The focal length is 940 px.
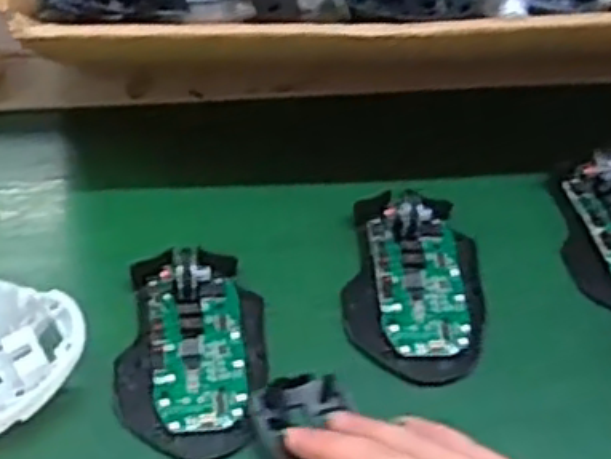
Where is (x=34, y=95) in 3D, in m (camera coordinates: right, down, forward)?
(-0.174, -0.086, 0.600)

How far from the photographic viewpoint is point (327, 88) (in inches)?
23.98

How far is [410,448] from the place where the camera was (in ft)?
1.344

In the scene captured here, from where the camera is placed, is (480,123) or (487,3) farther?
(480,123)

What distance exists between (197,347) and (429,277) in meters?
0.132

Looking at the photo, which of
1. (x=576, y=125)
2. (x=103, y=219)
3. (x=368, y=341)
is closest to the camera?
(x=368, y=341)

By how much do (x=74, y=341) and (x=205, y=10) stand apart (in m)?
0.218

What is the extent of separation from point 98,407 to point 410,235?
18.8 centimetres

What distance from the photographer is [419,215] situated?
0.513 metres

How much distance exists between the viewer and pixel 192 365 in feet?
1.514

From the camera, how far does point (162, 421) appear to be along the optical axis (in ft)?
1.454

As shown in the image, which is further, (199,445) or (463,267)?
(463,267)

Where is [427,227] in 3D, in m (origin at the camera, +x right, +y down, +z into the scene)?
(0.067, -0.001, 0.521)

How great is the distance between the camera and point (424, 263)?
0.514 meters

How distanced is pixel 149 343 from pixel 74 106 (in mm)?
208

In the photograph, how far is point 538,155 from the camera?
2.640 feet

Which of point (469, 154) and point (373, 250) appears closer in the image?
point (373, 250)

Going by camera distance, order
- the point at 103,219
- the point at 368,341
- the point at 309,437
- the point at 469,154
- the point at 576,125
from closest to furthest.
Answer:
the point at 309,437 < the point at 368,341 < the point at 103,219 < the point at 576,125 < the point at 469,154

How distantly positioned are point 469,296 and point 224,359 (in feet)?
0.452

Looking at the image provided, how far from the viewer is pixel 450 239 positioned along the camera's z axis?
52.3 centimetres

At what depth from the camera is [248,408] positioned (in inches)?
17.57

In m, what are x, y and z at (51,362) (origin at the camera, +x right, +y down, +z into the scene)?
(-0.119, 0.062, 0.435)
